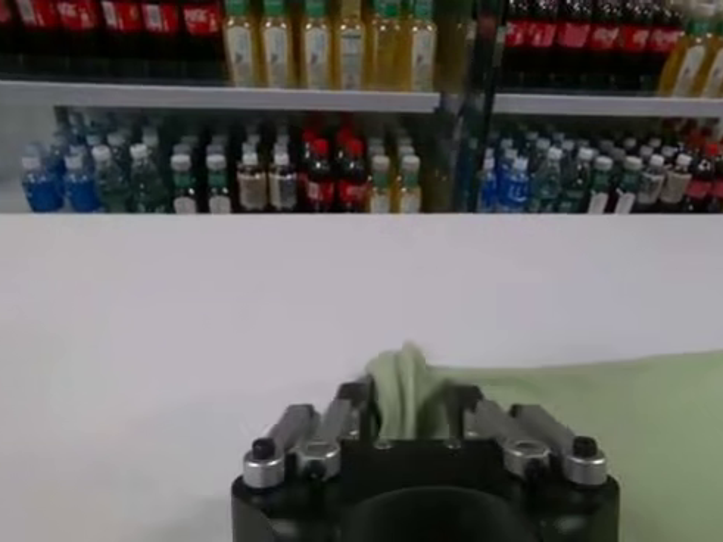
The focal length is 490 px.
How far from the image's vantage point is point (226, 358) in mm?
246

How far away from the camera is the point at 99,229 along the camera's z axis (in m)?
0.34

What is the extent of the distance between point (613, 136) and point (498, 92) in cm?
49.5

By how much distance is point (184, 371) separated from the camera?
0.777 ft

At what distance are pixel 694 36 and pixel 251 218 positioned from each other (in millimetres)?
1163

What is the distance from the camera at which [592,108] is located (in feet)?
3.48

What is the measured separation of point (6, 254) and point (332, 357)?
223 mm

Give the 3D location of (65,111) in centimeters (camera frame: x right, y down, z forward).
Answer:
(-68.3, -36.8, 114.3)

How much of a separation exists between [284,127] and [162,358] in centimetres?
104.6

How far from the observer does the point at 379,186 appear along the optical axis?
1127 mm

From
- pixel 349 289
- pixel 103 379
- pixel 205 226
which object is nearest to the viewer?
pixel 103 379

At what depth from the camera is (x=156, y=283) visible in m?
0.29

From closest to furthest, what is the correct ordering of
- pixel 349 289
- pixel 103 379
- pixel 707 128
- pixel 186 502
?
1. pixel 186 502
2. pixel 103 379
3. pixel 349 289
4. pixel 707 128

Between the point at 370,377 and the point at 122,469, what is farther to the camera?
the point at 370,377

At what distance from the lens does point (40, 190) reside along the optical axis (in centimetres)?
103.4

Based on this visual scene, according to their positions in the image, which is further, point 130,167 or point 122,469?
point 130,167

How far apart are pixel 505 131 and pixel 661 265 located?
1.03 metres

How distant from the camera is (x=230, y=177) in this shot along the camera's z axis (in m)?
1.09

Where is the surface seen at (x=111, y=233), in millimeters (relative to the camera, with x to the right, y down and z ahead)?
(-172, -26, 339)

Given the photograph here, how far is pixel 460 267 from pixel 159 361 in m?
0.19

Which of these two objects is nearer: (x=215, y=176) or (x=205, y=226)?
(x=205, y=226)

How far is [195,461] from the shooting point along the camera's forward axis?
0.646ft

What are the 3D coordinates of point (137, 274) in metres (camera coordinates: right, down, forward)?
(-0.136, 0.002, 0.300)
